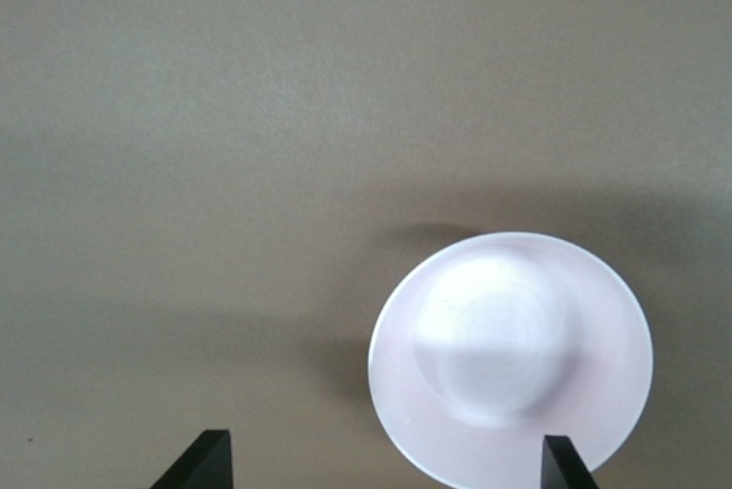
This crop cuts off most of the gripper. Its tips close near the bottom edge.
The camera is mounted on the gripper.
the white bowl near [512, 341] offset left or right of the gripper ... right 5.6 cm
tool tip to the white bowl along axis ... 10.0 cm
wrist-cam vertical offset from the gripper axis to the white bowl ... up 1.6 cm
